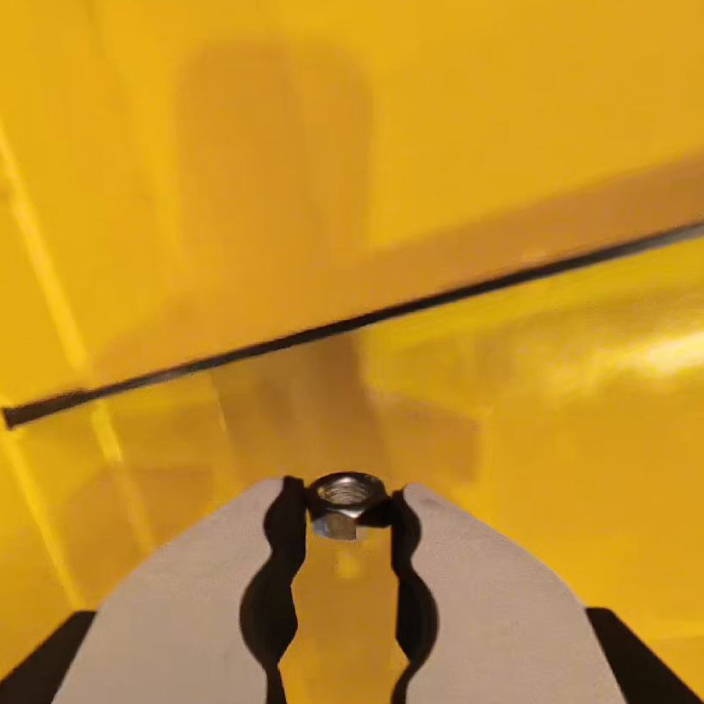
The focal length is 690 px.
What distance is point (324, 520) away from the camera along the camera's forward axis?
0.427ft

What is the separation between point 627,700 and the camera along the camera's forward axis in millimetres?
72

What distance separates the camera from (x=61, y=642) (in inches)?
3.21

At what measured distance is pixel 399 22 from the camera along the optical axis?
183 mm

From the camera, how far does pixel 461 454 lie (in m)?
0.19

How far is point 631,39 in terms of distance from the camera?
17.1 centimetres

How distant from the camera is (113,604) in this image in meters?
0.09
